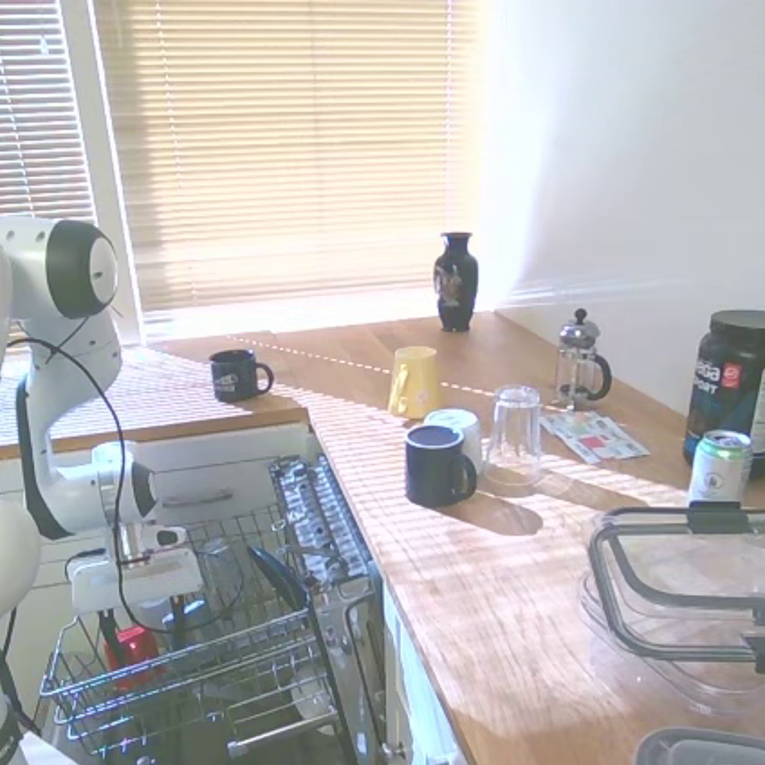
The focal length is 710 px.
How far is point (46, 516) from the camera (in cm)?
98.4
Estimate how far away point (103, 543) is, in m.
1.099
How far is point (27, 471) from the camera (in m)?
0.955
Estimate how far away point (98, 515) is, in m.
1.005
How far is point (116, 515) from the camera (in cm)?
101.4
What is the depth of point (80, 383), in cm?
88.1
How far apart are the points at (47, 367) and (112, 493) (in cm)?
21.7
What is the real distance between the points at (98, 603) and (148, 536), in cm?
12.9
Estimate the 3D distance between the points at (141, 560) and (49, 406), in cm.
31.8
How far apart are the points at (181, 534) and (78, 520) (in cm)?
17.2
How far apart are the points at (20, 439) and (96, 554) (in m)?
0.268
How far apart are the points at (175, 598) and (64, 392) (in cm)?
40.5
